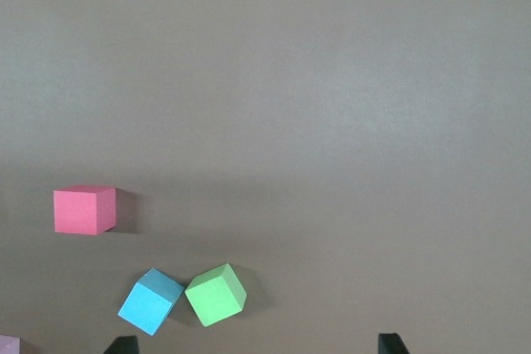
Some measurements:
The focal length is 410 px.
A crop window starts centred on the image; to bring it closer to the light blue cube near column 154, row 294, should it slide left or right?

left

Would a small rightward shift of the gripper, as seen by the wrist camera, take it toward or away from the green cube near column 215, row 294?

away from

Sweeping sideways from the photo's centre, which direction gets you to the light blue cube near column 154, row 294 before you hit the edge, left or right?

left

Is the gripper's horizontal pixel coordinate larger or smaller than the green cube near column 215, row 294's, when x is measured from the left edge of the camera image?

larger

